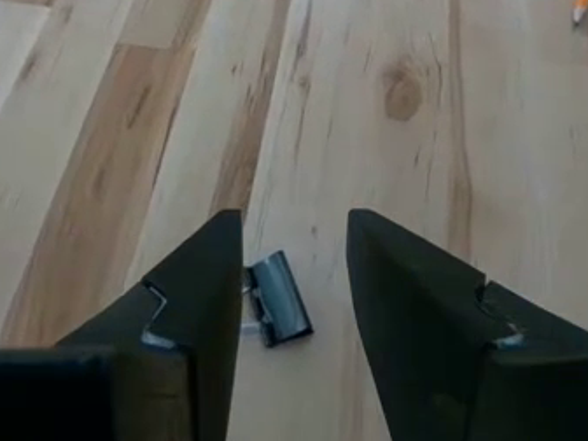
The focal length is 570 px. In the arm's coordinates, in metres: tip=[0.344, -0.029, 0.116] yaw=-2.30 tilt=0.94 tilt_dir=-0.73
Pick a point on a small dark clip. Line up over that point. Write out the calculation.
Small dark clip: at (279, 300)
Spot straight below the gripper: (284, 379)
Offset right in the image ≈ -0.002 m
Offset up in the image ≈ 0.029 m
Image right, in the arm's axes = (cos(yaw), sin(yaw)) = (cos(-2.30), sin(-2.30)) = (-0.666, -0.746)
Image up, in the arm's axes = (-sin(yaw), cos(yaw)) = (0.746, -0.666)
Move = offset right × image right + offset up × image up = -0.002 × (-0.666, -0.746) + 0.029 × (0.746, -0.666) = (0.023, -0.018) m
New position = tip + move = (0.344, -0.029) + (0.023, -0.018) = (0.367, -0.047) m
Length of the move = √(0.023² + (-0.018)²) = 0.029 m
Lined up to begin with (within 0.02 m)? 0.029 ≥ 0.02, so no
